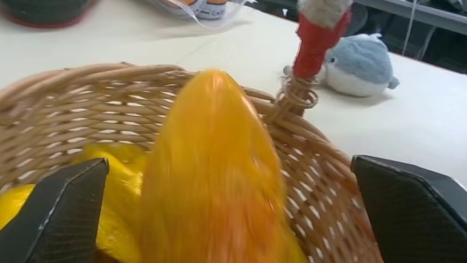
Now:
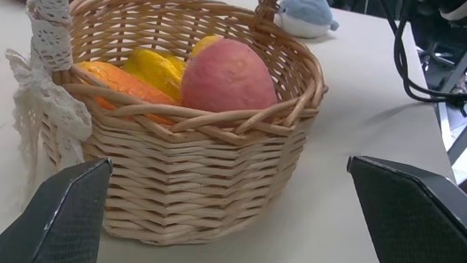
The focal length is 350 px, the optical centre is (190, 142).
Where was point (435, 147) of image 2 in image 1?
out of view
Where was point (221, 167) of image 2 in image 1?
out of view
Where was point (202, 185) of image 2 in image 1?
out of view
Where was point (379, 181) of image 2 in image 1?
on the gripper
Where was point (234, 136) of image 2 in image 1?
out of view
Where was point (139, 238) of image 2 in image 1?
out of view
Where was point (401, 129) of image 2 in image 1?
out of view
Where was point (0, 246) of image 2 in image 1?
on the gripper
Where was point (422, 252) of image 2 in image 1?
on the gripper
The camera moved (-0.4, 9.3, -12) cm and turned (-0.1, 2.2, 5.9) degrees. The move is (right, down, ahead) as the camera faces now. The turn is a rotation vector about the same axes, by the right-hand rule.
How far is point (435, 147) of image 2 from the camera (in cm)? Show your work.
Same point in image 1: out of view, so can't triangulate
Depth by eye: about 36.2 cm
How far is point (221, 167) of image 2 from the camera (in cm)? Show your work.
Same point in image 1: out of view, so can't triangulate
Depth by eye: about 18.9 cm
